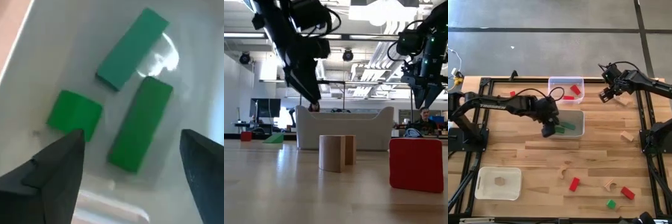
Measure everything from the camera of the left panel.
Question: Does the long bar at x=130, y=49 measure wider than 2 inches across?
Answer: no

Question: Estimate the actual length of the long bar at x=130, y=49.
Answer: The physical length of the long bar at x=130, y=49 comes to roughly 2.9 inches.

